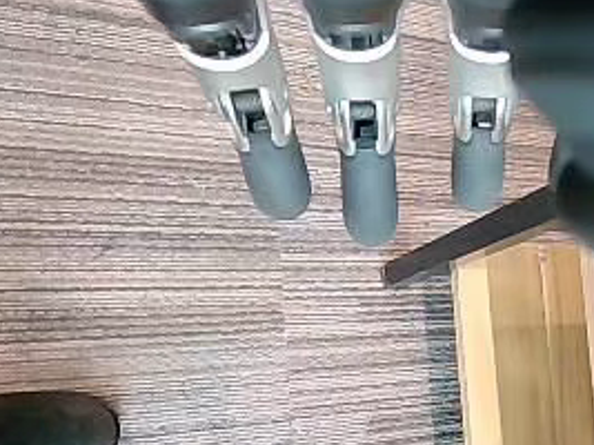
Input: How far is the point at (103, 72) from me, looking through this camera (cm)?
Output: 60.2 cm
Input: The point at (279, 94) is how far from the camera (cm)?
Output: 15.0 cm
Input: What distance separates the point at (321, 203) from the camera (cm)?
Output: 63.6 cm
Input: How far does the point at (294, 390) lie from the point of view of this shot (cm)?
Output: 58.8 cm
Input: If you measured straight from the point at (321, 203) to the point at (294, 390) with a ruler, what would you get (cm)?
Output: 17.4 cm
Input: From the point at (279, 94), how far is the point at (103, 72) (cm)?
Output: 48.4 cm
